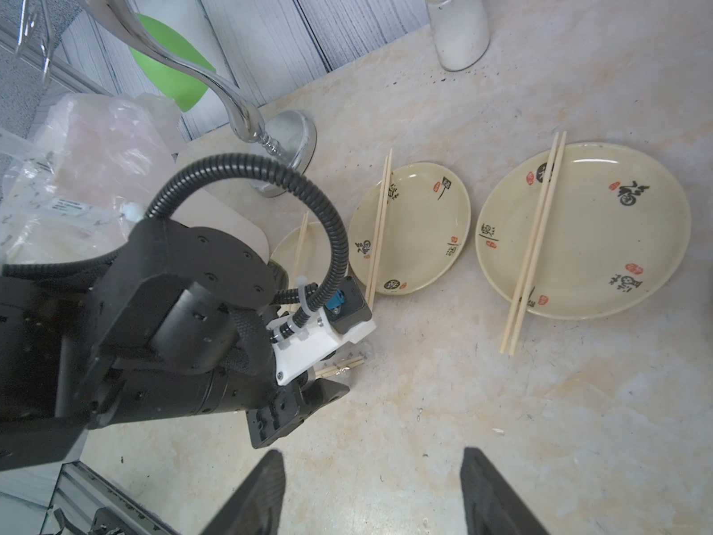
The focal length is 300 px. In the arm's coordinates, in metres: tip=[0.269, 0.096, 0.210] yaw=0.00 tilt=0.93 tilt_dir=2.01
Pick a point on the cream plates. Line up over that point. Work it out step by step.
Cream plates: pixel (600, 232)
Going straight down, the gripper lands at: (492, 423)
Offset right in the picture ≈ 0.105 m
Offset up in the picture ≈ 0.140 m
Picture right, in the arm's axes = (cos(yaw), sin(yaw)) = (cos(0.00), sin(0.00)) = (1.000, 0.000)
Picture up, in the arm's axes = (-sin(yaw), cos(yaw)) = (0.000, 1.000)
Move = offset right * picture right + offset up * picture up = 0.105 * (1.000, 0.000) + 0.140 * (0.000, 1.000) = (0.105, 0.140) m
New position = tip + move = (0.269, 0.096) + (0.105, 0.140) = (0.374, 0.236) m
Length of the move = sqrt(0.105^2 + 0.140^2) = 0.175 m
Lined up already (within 0.02 m)? 0.175 >= 0.02, so no
